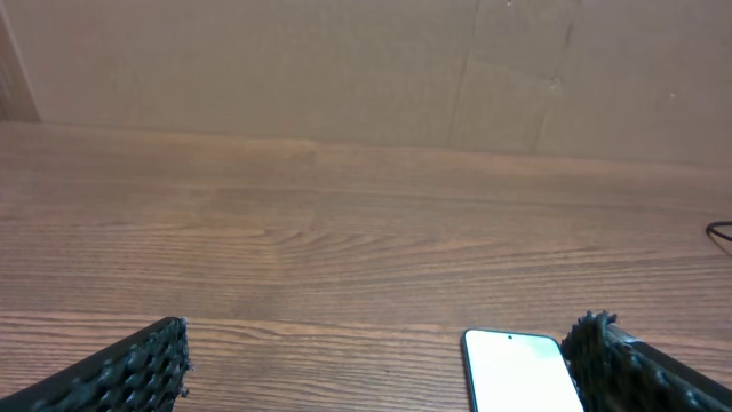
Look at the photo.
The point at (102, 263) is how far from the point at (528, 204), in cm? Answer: 48.0 centimetres
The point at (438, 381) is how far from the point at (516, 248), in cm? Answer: 19.4 centimetres
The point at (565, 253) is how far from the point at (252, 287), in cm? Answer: 32.5 centimetres
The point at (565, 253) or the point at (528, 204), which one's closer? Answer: The point at (565, 253)
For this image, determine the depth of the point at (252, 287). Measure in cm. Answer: 32.6 centimetres
